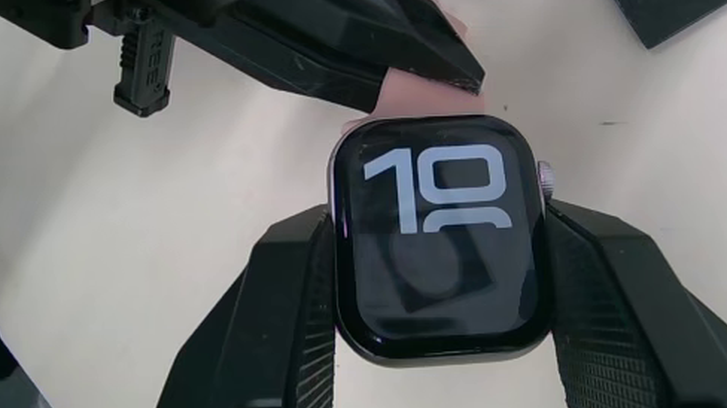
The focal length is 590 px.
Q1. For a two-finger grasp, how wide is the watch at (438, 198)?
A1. About 3.3 cm.

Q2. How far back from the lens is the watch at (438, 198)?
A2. About 9.1 cm.

